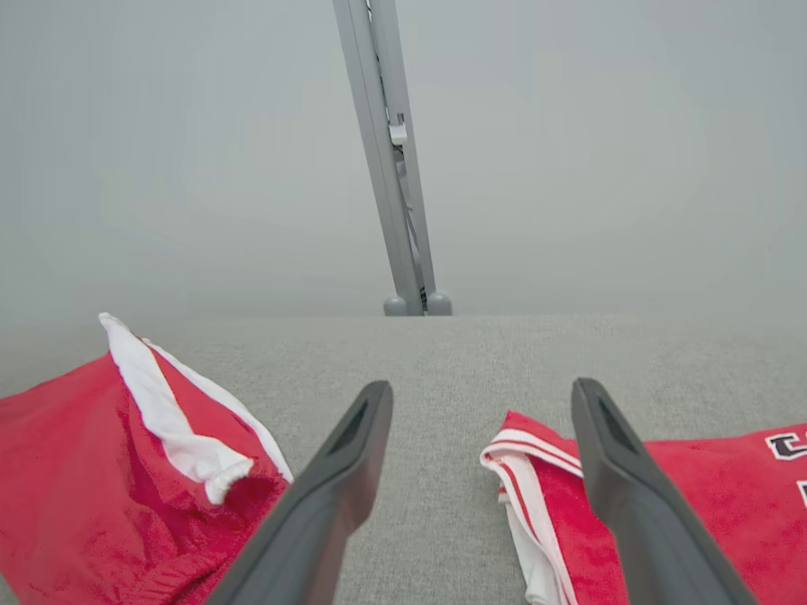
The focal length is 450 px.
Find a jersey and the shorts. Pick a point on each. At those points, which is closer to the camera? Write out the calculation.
Jersey: at (755, 516), depth ≈ 19.8 cm
Shorts: at (78, 472), depth ≈ 23.0 cm
Compare the depths: 19.8 < 23.0
Closer: jersey
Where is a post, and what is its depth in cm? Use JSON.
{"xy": [389, 174], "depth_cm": 60.2}
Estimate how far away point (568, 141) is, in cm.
55.6
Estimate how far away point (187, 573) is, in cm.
19.1
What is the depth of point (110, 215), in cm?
66.7
